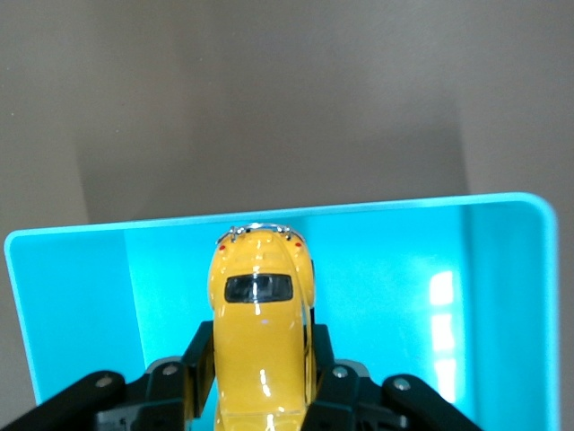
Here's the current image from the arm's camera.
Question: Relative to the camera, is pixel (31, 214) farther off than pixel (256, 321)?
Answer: Yes.

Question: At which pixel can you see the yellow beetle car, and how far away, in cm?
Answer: (261, 337), 13.8 centimeters

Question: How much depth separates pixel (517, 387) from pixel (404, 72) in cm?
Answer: 5.5

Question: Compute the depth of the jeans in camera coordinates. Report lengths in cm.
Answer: Not found.

